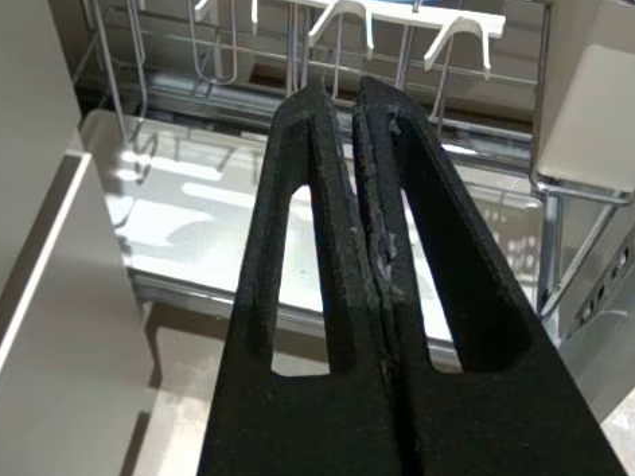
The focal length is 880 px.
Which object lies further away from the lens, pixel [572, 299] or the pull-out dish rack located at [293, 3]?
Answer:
pixel [572, 299]
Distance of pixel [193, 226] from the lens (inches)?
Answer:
about 32 in
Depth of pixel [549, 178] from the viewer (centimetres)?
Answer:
about 51 cm
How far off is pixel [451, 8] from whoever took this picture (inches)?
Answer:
about 19 in
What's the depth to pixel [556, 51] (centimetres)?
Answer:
about 49 cm
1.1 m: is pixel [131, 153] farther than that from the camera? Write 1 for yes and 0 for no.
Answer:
0
